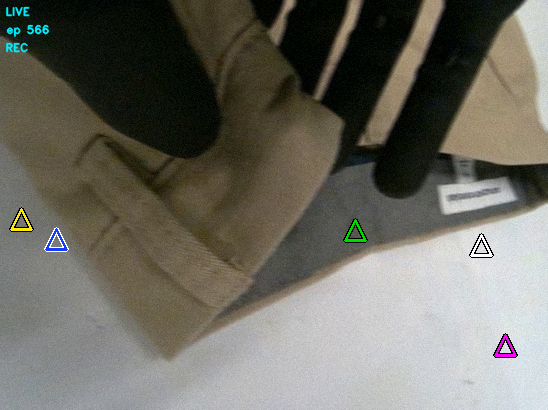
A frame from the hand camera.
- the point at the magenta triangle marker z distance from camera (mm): 261
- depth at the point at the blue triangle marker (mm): 139
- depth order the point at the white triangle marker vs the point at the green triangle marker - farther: point at the white triangle marker
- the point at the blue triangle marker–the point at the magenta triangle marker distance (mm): 250
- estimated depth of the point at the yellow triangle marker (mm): 135
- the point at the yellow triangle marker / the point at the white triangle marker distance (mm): 247
